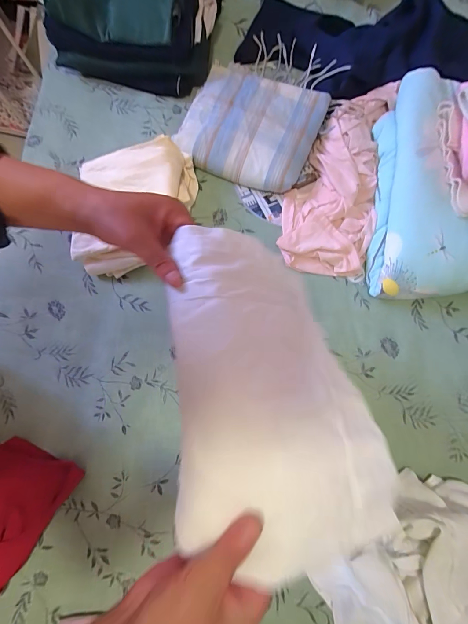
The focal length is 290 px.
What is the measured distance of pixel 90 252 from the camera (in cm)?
54.8

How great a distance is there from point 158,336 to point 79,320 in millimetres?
163

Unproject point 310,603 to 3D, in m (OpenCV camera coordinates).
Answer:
(0.128, 0.487, 0.493)

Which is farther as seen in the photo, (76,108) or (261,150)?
(76,108)

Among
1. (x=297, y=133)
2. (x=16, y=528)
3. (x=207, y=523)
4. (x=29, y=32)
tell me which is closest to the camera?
(x=207, y=523)

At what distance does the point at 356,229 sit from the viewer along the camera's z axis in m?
0.58

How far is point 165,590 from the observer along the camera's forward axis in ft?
0.63

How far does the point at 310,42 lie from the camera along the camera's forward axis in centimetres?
63.7

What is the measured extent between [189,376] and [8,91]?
4.521 ft

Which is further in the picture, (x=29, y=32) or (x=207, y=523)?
(x=29, y=32)

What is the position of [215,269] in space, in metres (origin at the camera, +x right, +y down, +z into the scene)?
(-0.015, -0.034, 0.239)

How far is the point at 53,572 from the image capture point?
503mm

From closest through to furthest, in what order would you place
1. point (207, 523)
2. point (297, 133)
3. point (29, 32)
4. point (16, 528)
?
1. point (207, 523)
2. point (16, 528)
3. point (297, 133)
4. point (29, 32)

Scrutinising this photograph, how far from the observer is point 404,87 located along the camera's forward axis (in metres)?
0.59

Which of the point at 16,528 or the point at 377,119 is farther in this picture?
the point at 377,119

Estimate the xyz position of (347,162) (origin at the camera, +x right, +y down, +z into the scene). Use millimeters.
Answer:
(225, -296, 582)

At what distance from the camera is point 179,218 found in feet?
0.84

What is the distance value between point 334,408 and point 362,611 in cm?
45.5

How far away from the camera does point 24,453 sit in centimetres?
52.0

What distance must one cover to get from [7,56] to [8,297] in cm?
101.1

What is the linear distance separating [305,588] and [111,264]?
0.66 meters

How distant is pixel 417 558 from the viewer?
1.486ft

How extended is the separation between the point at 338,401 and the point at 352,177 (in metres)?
0.50
